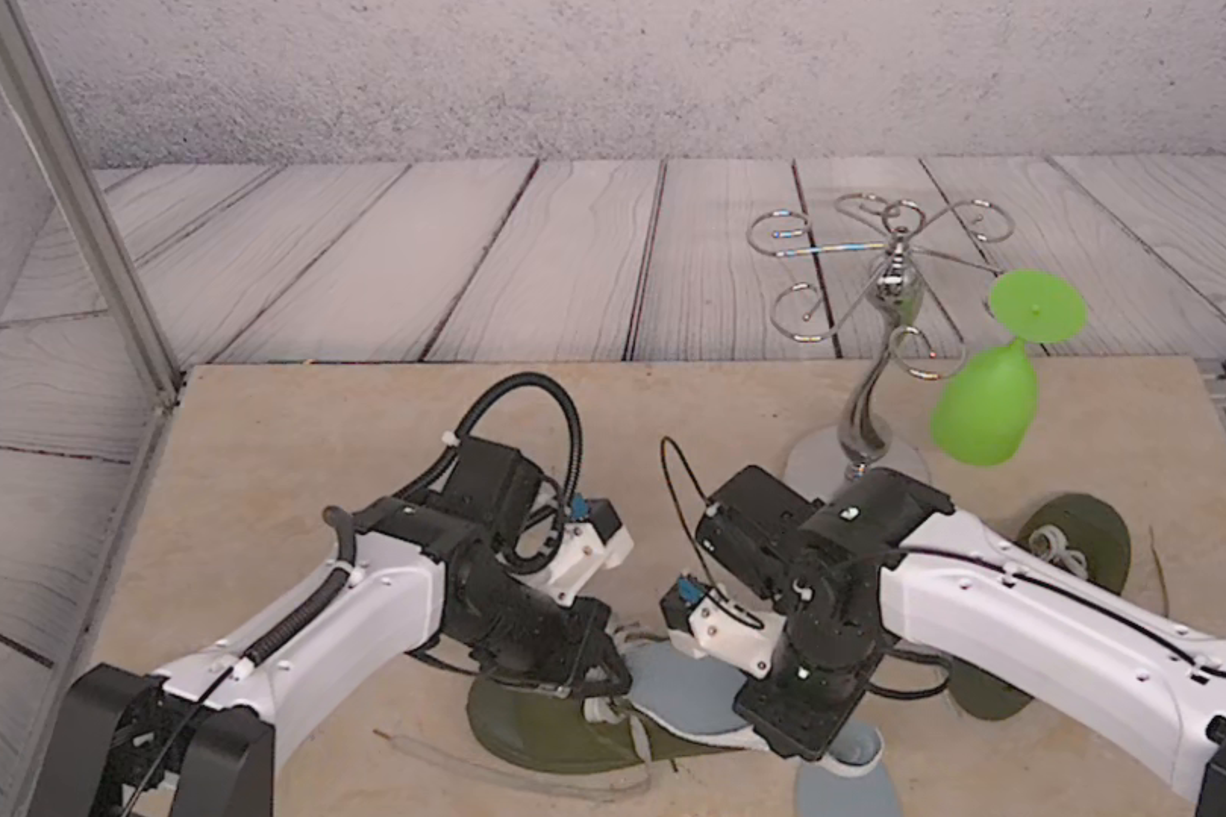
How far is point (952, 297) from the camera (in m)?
0.886
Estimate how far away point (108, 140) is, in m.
1.059
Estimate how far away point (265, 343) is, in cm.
125.3
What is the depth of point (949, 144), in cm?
107.6
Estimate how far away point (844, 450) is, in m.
1.074
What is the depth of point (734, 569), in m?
0.713
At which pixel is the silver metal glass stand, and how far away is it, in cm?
(903, 246), 90.1 cm
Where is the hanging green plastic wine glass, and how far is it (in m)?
(981, 406), 0.968 m
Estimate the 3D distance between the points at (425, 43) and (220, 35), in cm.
17.4
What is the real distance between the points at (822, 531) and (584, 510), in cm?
27.3
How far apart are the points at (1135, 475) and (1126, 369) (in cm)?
15.5
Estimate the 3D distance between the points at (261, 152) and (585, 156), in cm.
30.5
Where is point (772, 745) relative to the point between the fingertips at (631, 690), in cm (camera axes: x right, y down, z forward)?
10.1, 2.8, -5.4
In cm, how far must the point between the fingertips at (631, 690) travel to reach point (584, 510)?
14.4
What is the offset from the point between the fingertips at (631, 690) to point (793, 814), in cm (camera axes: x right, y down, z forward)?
13.0, 11.0, 4.9
